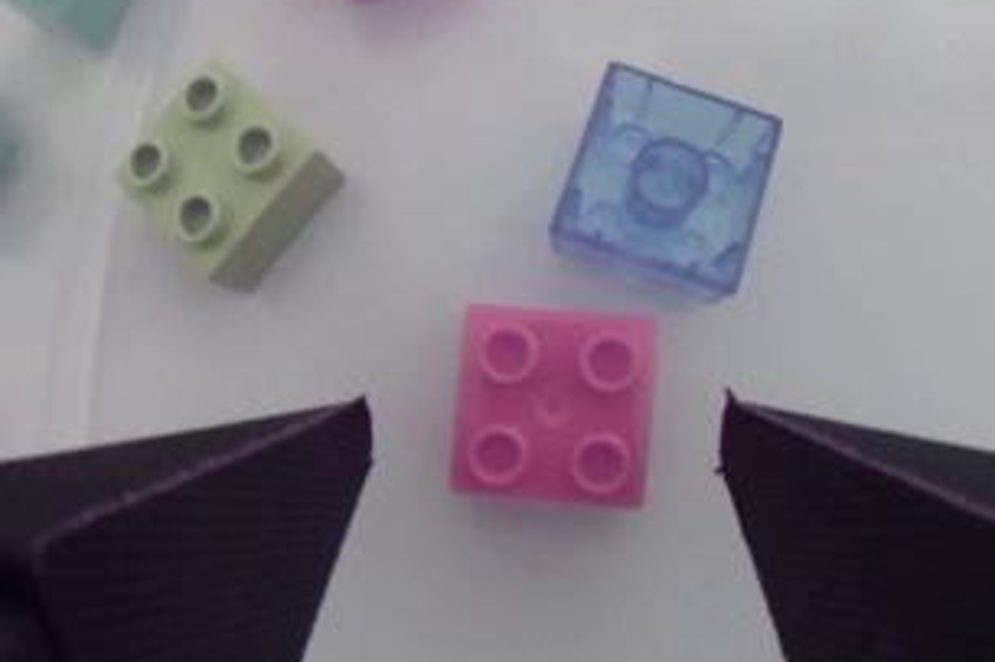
**Question:** Which side of the image, right or left, is nearer to the green brick seen at column 229, row 180?
**Answer:** left

**Question:** If you slide a card upward over the picture from the bottom, which of the green brick seen at column 229, row 180 or the stud-up pink brick seen at column 556, row 366 disappears sooner?
**Answer:** the stud-up pink brick

**Question:** Starting above the green brick seen at column 229, row 180, does the gripper need to move right in the image to reach the stud-up pink brick seen at column 556, row 366?
**Answer:** yes

